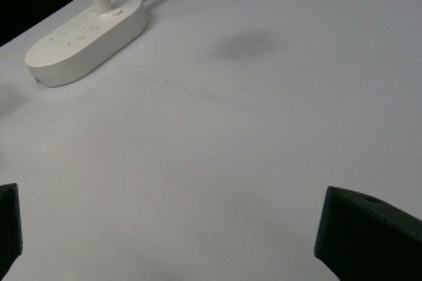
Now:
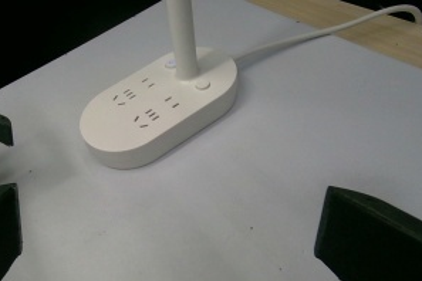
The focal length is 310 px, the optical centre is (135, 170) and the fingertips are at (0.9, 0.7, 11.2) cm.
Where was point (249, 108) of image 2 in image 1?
[159, 26]
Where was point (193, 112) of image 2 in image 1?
[113, 27]
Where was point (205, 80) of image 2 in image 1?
[118, 9]
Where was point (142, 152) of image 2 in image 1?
[77, 62]
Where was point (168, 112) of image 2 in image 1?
[93, 33]
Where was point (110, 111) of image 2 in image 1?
[47, 46]
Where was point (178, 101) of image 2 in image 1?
[99, 25]
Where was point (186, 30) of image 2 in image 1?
out of view
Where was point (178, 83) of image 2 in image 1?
[99, 16]
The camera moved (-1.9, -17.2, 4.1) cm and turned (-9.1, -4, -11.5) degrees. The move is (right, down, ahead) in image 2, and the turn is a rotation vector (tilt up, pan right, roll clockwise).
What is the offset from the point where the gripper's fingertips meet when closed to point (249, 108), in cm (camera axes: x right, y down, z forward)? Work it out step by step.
Same point in image 1: (159, 26)
Lens distortion: small
Corrected for the turn = (159, 26) rotated by (9.1, 4, 11.5) degrees = (221, -30)
Shift in y = -30 − 108 = -138 px
Pixels from centre = -30 − 170 = -200 px
Depth = (focal length × move down − pixels from centre × move ahead) / shift = (310 × (-17.2) − (-200) × 4.1) / (-138) = (-5332 − (-820)) / (-138) = -4512 / (-138) = 32.7 cm
Right of the camera = (x − centre x) × depth / focal length = (249 − 135) × 32.7 / 310 = 12.0 cm
Down from the camera = (y − centre y) × depth / focal length = (108 − 170) × 32.7 / 310 = -6.5 cm
Offset = (right, down, depth) − fingertips = (12.0, -6.5, 32.7) − (0.9, 0.7, 11.2) = (11.1, -7.2, 21.5) cm
Is that point where the fingertips would close? no
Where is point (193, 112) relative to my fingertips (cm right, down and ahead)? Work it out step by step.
Same point in image 1: (113, 27)
Lens distortion: small
Corrected for the turn = (113, 27) rotated by (9.1, 4, 11.5) degrees = (170, -37)
Shift in y = -37 − 112 = -149 px
Pixels from centre = -37 − 170 = -207 px
Depth = (focal length × move down − pixels from centre × move ahead) / shift = (310 × (-17.2) − (-207) × 4.1) / (-149) = (-5332 − (-848.7)) / (-149) = -4483.3 / (-149) = 30.1 cm
Right of the camera = (x − centre x) × depth / focal length = (193 − 135) × 30.1 / 310 = 5.6 cm
Down from the camera = (y − centre y) × depth / focal length = (112 − 170) × 30.1 / 310 = -5.6 cm
Offset = (right, down, depth) − fingertips = (5.6, -5.6, 30.1) − (0.9, 0.7, 11.2) = (4.7, -6.3, 18.9) cm
Is that point where the fingertips would close? no
